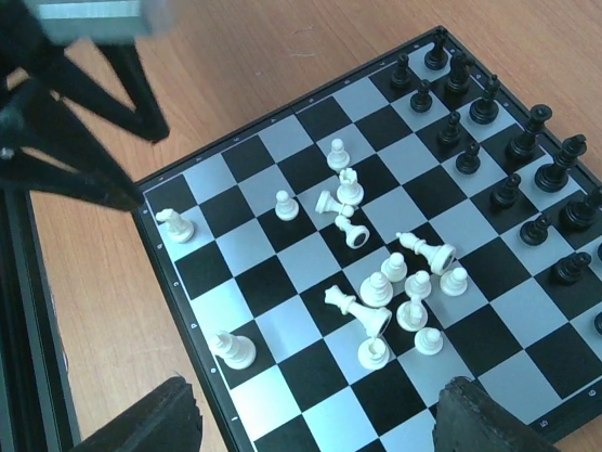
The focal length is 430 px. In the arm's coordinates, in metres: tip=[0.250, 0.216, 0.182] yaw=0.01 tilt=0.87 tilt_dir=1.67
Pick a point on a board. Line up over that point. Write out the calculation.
Board: pixel (326, 434)
Where the gripper would land: (343, 421)
Gap right in the image ≈ -0.010 m
Gap up in the image ≈ -0.006 m
Image right, in the arm's axes = (cos(yaw), sin(yaw)) = (cos(0.01), sin(0.01)) = (1.000, 0.010)
Image up, in the arm's axes = (-sin(yaw), cos(yaw)) = (-0.010, 1.000)
Move = gap right × image right + gap up × image up = -0.010 × (1.000, 0.010) + (-0.006) × (-0.010, 1.000) = (-0.010, -0.006) m
Target = tip + move = (0.250, 0.216) + (-0.010, -0.006) = (0.240, 0.210) m
Distance to move = √((-0.010)² + (-0.006)²) = 0.012 m
Already lined up (within 0.02 m)? 0.012 < 0.02, so yes
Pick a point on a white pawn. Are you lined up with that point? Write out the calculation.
White pawn: pixel (377, 288)
Where the gripper would land: (343, 421)
Gap right in the image ≈ 0.021 m
Gap up in the image ≈ 0.074 m
Image right, in the arm's axes = (cos(yaw), sin(yaw)) = (cos(0.01), sin(0.01)) = (1.000, 0.010)
Image up, in the arm's axes = (-sin(yaw), cos(yaw)) = (-0.010, 1.000)
Move = gap right × image right + gap up × image up = 0.021 × (1.000, 0.010) + 0.074 × (-0.010, 1.000) = (0.020, 0.074) m
Target = tip + move = (0.250, 0.216) + (0.020, 0.074) = (0.270, 0.290) m
Distance to move = √(0.020² + 0.074²) = 0.077 m
Lined up (within 0.02 m)? 0.077 ≥ 0.02, so no
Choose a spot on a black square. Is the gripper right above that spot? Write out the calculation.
Black square: pixel (562, 356)
Where the gripper would land: (343, 421)
Gap right in the image ≈ 0.122 m
Gap up in the image ≈ 0.036 m
Image right, in the arm's axes = (cos(yaw), sin(yaw)) = (cos(0.01), sin(0.01)) = (1.000, 0.010)
Image up, in the arm's axes = (-sin(yaw), cos(yaw)) = (-0.010, 1.000)
Move = gap right × image right + gap up × image up = 0.122 × (1.000, 0.010) + 0.036 × (-0.010, 1.000) = (0.122, 0.037) m
Target = tip + move = (0.250, 0.216) + (0.122, 0.037) = (0.372, 0.253) m
Distance to move = √(0.122² + 0.037²) = 0.127 m
Lined up (within 0.02 m)? 0.127 ≥ 0.02, so no
